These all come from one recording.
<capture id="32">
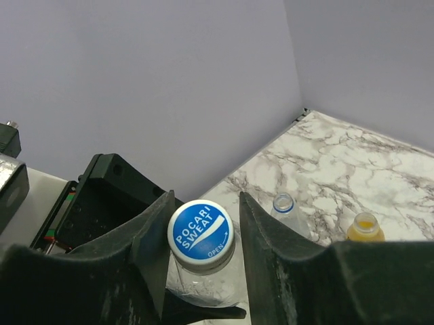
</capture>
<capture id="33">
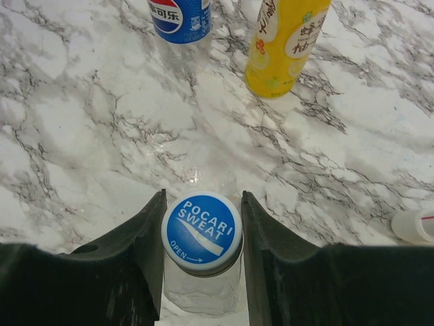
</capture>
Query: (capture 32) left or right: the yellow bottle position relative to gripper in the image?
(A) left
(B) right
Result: B
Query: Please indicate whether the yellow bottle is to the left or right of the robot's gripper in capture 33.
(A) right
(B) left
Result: A
